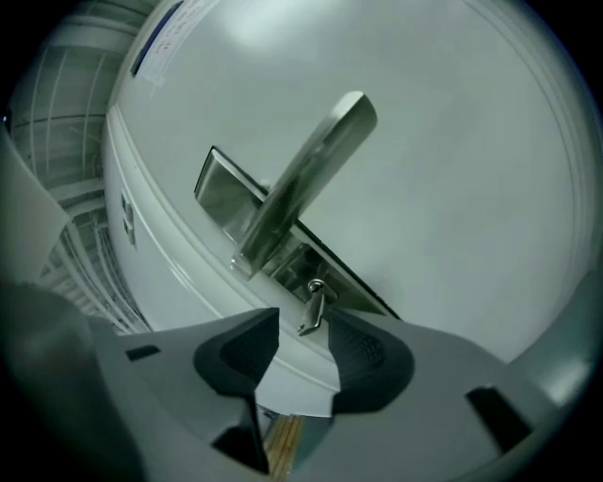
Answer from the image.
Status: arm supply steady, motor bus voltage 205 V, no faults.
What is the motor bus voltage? The motor bus voltage is 205 V.
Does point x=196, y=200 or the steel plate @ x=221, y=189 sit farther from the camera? I'd go with point x=196, y=200.
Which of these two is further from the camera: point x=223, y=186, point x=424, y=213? Point x=223, y=186 is farther.
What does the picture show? It shows a gripper close to a pale door with a metal handle and a key in its lock.
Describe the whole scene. A two-fingered gripper with dark tips is in front of a pale door with a shiny metal lever handle on a metal plate. A key sits in the lock beside the handle. The wide-angle view is tilted, with a white frame and a ceiling-like area at the left.
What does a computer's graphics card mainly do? Renders images for display
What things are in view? A door, a lever handle, a metal plate, a key, a door frame and gripper fingers are in view.
